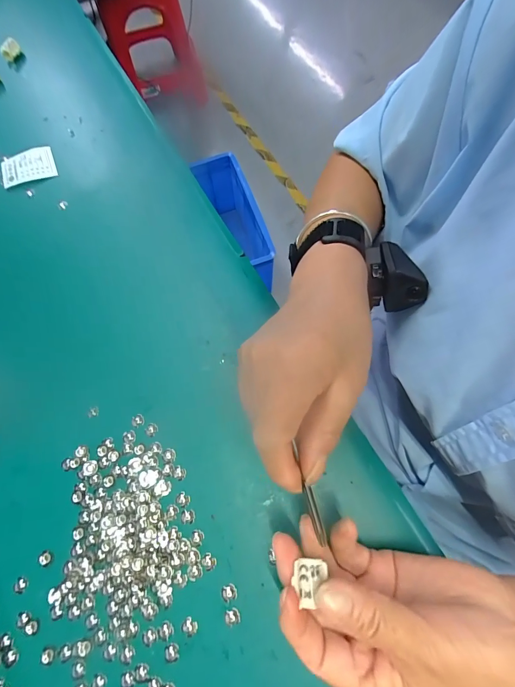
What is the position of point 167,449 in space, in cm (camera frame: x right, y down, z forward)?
(-7.1, 8.3, 26.0)

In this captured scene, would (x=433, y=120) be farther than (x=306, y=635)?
Yes

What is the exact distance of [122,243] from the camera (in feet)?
1.102

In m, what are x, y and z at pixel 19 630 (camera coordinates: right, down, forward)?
(-0.164, 0.197, 0.229)

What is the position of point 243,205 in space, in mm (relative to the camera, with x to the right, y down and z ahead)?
(-47, -455, 1089)

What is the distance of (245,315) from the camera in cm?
29.5

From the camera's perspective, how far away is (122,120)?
0.387m

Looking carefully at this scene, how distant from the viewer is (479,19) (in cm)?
17.2

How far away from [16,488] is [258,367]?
0.752 feet

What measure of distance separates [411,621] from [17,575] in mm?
262

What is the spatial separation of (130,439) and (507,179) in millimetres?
301

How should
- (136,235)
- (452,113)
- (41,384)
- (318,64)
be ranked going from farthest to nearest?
(318,64)
(136,235)
(41,384)
(452,113)

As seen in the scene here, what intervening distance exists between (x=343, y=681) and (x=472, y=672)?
62mm

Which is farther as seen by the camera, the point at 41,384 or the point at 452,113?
the point at 41,384

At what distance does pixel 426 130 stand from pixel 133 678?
1.368 ft

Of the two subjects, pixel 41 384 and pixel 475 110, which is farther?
pixel 41 384

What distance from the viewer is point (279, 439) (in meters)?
0.163

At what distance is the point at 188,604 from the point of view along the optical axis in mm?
228

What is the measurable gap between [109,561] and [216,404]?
0.132 meters

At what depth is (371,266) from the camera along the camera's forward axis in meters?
0.250

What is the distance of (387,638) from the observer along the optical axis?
16.2 centimetres

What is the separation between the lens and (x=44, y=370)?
0.934 feet

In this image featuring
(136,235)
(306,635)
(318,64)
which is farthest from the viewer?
(318,64)
